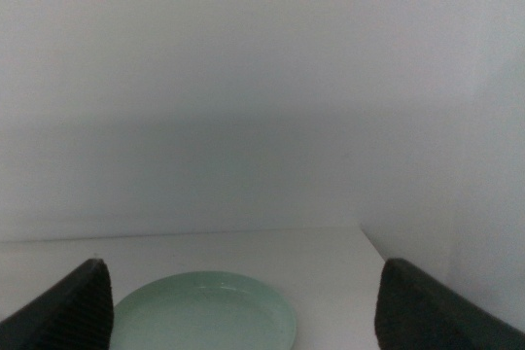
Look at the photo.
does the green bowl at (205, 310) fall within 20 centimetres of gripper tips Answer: No.
